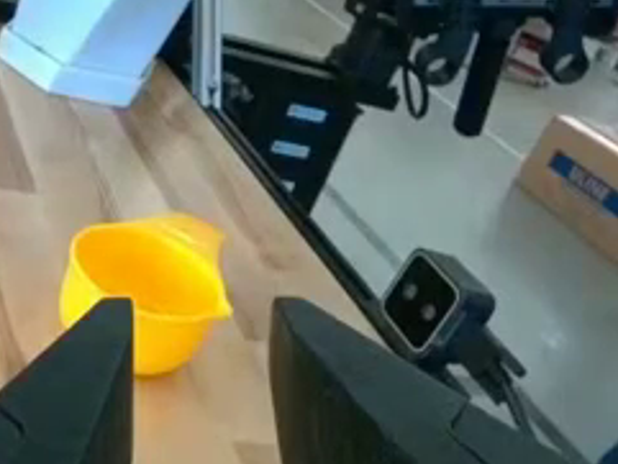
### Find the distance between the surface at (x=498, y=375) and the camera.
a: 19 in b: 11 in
a

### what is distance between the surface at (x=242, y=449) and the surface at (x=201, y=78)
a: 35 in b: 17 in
b

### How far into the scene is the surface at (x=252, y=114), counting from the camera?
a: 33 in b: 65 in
a

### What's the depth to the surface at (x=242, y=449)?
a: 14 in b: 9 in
a

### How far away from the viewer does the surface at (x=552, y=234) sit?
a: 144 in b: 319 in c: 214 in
a

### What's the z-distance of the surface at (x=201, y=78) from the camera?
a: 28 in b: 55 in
a

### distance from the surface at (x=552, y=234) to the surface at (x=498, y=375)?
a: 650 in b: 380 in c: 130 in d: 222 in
c

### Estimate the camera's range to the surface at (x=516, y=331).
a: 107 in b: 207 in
a

